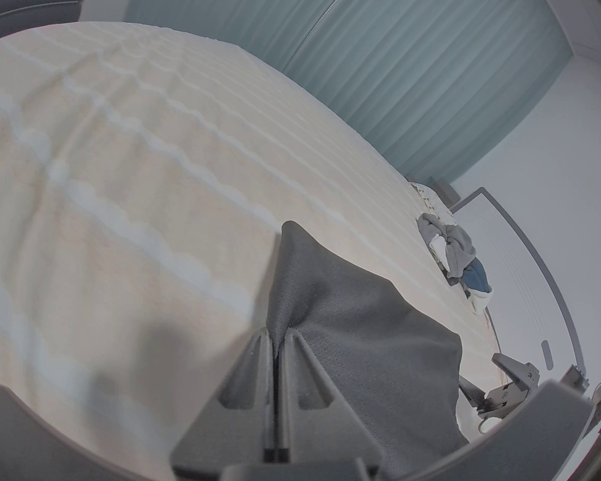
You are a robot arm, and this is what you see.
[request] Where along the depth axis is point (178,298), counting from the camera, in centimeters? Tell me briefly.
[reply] From the lens, point (178,298) is about 8.6 cm away.
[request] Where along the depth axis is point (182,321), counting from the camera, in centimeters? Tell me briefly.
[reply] From the lens, point (182,321) is about 8.2 cm away.
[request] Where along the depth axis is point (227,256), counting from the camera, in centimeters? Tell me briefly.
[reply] From the lens, point (227,256) is about 12.0 cm away.
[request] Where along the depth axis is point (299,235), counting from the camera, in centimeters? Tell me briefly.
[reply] From the lens, point (299,235) is about 15.0 cm away.
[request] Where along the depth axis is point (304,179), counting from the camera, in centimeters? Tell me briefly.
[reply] From the lens, point (304,179) is about 24.8 cm away.
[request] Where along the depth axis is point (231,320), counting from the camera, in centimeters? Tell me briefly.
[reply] From the lens, point (231,320) is about 9.9 cm away.
